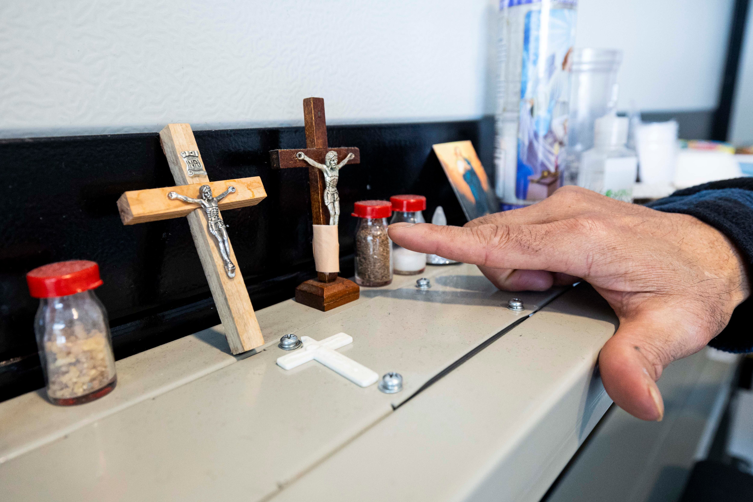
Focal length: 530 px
The span of the dark wood crucifix at <322, 208> along its longest direction is 4.8 in.
A gripper closing on the white plastic container at <609, 160> needs an opening of about 2.0 in.
Tip to tip, the light wood crucifix at <203, 227> measures about 4.4 in.
The physical length of the silver jesus figurine at <213, 220> comes to roughly 1.8 in.
The width across the small glass jar with red cap at <71, 332> works out to 1.2 in.
